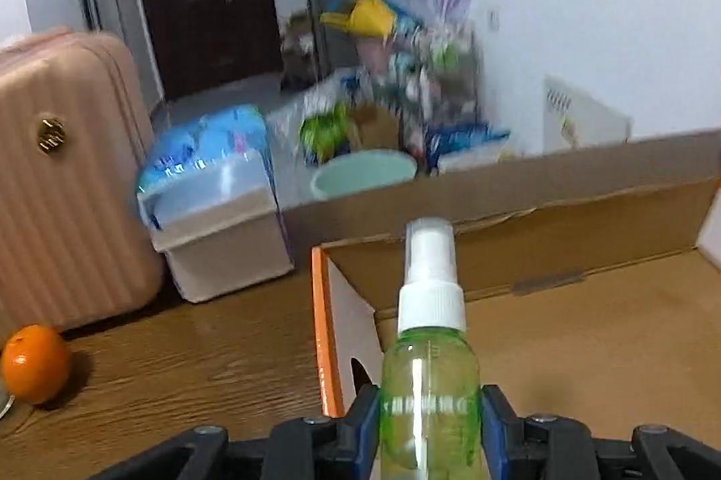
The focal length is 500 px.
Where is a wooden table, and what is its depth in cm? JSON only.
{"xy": [180, 364], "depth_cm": 32.9}
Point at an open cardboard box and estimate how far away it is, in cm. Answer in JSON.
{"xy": [603, 350], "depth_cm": 31.0}
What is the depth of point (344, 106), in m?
2.39
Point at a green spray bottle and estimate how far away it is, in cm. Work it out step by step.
Location: (429, 397)
Edges: (381, 377), (480, 377)
Size in pixels = 480 - 381 = 99 px
Actual size ≈ 2.8 cm
Distance = focal length × actual size / size in pixels = 500 × 2.8 / 99 = 14.1 cm
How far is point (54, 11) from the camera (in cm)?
181.0
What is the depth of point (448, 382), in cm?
13.3
